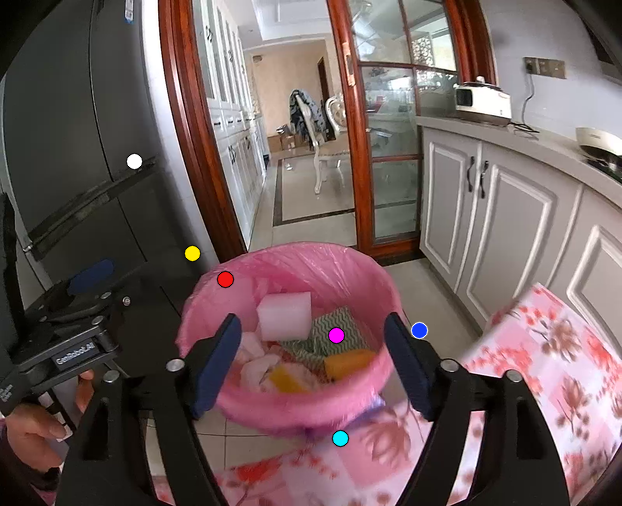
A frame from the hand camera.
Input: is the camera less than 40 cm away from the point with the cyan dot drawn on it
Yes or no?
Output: Yes
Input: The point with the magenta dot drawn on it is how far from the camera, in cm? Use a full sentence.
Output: The distance between the lens and the point with the magenta dot drawn on it is 31.9 cm.
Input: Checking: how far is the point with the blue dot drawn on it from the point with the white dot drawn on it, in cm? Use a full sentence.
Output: The distance of the point with the blue dot drawn on it from the point with the white dot drawn on it is about 129.4 cm.
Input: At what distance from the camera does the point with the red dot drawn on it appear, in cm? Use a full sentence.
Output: From the lens, the point with the red dot drawn on it is about 30.4 cm away.
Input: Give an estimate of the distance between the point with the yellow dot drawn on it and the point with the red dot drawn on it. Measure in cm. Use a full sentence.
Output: Taking depth into account, the point with the yellow dot drawn on it and the point with the red dot drawn on it are 91.9 cm apart.
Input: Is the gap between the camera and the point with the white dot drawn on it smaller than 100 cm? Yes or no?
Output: Yes
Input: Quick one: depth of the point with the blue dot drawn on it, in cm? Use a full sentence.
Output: The estimated depth of the point with the blue dot drawn on it from the camera is 92.6 cm.
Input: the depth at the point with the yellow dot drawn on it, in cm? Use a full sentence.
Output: Relative to the camera, the point with the yellow dot drawn on it sits at a depth of 108.6 cm.
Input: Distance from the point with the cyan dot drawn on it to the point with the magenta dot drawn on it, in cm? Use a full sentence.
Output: From the point with the magenta dot drawn on it to the point with the cyan dot drawn on it it is 15.4 cm.
